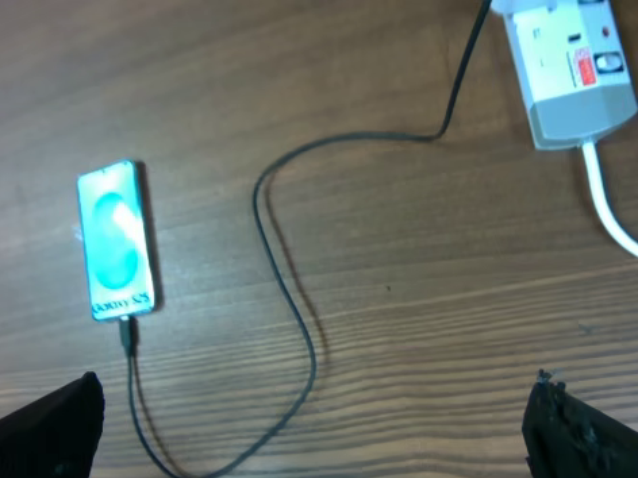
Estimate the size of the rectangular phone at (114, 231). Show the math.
Actual size ≈ 14.3 cm
Endpoints: (106, 168), (125, 315)
Size in the image = √((125 − 106)² + (315 − 168)²) = 148 px
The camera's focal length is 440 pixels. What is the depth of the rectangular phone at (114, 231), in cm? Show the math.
Distance from the camera = focal length × actual size ÷ size in the image = 440 × 14.3 ÷ 148 = 42.5 cm
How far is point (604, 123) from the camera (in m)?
0.299
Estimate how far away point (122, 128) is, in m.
0.433
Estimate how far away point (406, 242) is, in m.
0.347
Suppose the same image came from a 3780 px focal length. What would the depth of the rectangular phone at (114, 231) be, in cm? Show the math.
Distance from the camera = focal length × actual size ÷ size in the image = 3780 × 14.3 ÷ 148 = 365.2 cm
